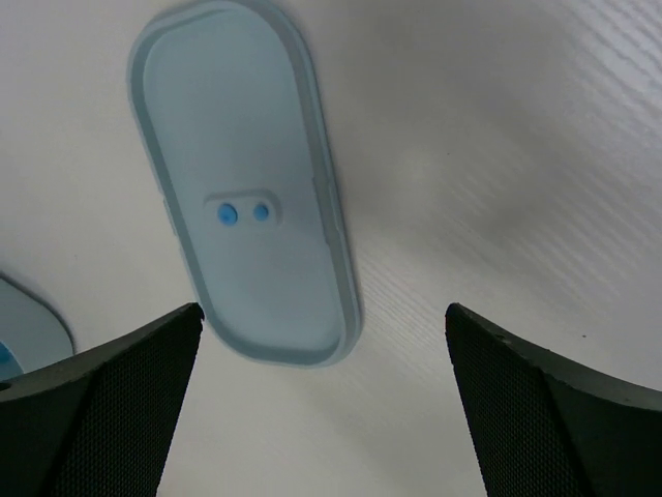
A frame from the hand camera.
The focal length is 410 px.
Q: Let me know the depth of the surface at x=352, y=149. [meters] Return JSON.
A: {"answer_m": 0.171}
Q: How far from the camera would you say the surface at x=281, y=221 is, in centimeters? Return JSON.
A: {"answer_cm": 19.8}
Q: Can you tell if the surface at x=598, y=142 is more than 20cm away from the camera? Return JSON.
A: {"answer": false}
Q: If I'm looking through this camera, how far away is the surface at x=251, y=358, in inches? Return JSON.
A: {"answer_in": 9.7}
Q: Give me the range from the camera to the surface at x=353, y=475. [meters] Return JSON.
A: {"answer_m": 0.264}
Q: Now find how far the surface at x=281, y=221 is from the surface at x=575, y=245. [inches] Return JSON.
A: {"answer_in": 4.9}
